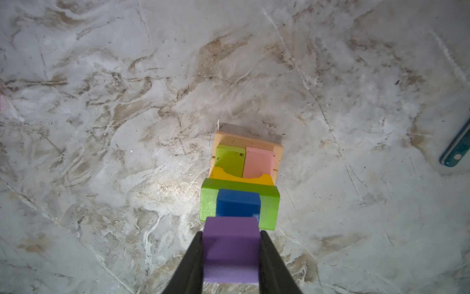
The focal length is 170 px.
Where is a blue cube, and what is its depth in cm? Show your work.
Position in the image: (237, 203)
Edges: (216, 202), (260, 207)
Size in pixels = √((260 - 216)² + (207 - 202)²) = 44 px
Real size ≈ 2.9 cm
Depth = focal length · real size / size in pixels = 170 · 2.9 / 44 = 11.2 cm
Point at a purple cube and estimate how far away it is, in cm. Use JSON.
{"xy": [230, 235], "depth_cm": 8.4}
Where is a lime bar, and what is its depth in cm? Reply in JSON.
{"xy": [268, 192], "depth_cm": 12.6}
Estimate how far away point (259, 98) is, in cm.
17.8
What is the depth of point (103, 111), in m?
0.192
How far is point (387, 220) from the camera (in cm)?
20.0
